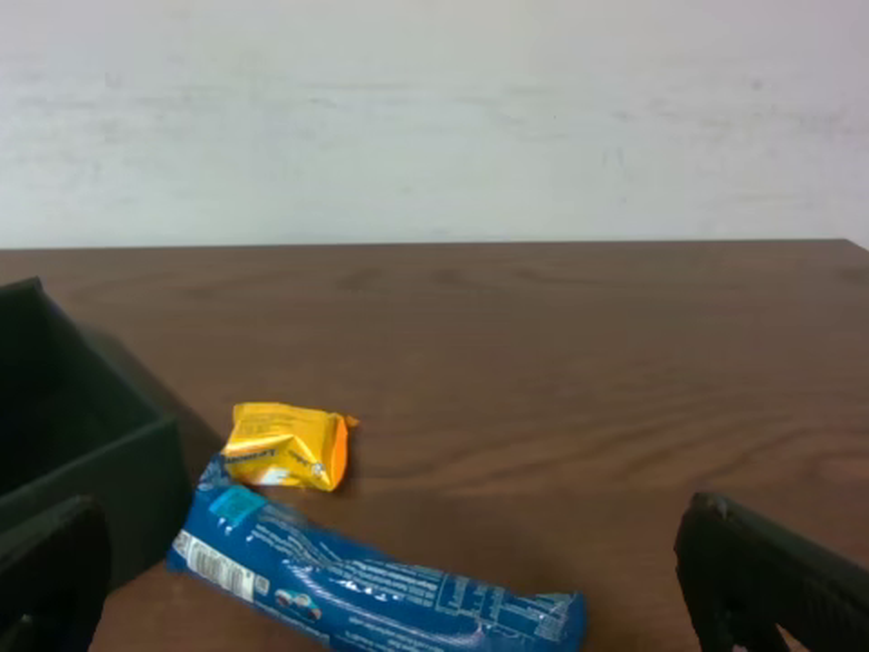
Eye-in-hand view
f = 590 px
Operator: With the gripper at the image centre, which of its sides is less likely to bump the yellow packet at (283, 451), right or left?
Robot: Right
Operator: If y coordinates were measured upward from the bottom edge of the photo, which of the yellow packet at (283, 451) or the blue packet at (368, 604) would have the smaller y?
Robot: The blue packet
